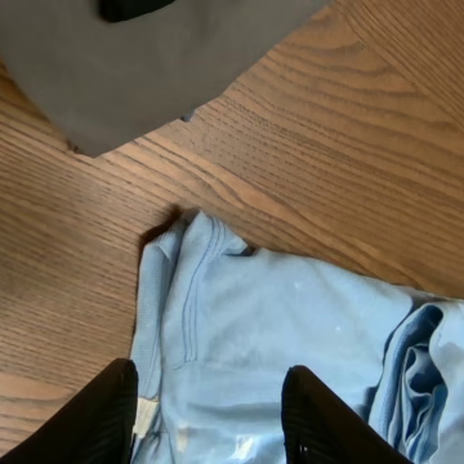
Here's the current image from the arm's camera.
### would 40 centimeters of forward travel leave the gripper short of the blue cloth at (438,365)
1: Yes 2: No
2

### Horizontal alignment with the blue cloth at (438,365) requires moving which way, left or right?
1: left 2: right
2

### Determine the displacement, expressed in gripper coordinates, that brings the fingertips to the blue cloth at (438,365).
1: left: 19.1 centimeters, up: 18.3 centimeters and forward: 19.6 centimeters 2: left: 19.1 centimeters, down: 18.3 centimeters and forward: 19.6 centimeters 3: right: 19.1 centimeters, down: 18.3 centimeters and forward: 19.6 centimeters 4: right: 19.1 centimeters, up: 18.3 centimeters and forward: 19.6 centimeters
3

